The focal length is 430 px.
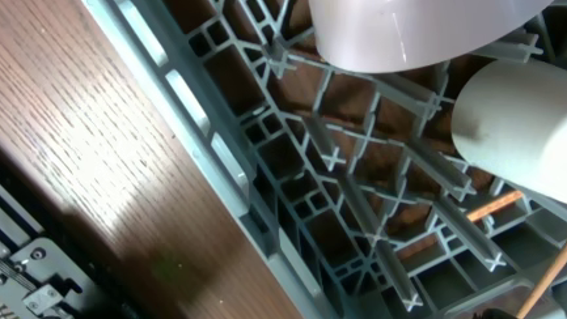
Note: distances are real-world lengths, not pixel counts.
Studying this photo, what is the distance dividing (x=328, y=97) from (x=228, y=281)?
0.169m

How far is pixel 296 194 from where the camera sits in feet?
1.015

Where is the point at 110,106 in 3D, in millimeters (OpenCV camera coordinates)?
(-120, -37, 293)

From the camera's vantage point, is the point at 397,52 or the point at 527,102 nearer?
the point at 397,52

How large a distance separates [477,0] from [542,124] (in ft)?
0.297

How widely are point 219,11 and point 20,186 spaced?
19.2 centimetres

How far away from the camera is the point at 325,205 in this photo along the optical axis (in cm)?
31.3

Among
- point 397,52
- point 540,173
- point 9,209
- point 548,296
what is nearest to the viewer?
point 397,52

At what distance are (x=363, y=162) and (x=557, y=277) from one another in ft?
0.473

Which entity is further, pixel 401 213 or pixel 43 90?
pixel 401 213

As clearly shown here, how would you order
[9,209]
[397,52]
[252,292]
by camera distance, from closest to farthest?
[397,52] → [9,209] → [252,292]

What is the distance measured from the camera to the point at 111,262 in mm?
331

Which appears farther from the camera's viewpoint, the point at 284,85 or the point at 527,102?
the point at 284,85

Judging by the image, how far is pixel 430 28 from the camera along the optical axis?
0.166 m

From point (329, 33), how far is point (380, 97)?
107 mm

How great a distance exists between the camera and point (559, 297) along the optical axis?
26.7 centimetres

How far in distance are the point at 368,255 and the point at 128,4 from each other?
23.7cm

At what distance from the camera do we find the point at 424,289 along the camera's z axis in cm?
32.1

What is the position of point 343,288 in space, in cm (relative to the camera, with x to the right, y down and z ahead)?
(4.8, 10.3, 33.5)

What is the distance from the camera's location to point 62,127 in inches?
11.58

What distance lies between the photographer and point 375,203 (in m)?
0.315

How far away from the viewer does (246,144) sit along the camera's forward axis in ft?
0.921

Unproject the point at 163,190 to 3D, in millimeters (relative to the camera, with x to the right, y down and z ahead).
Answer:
(-91, 23, 316)
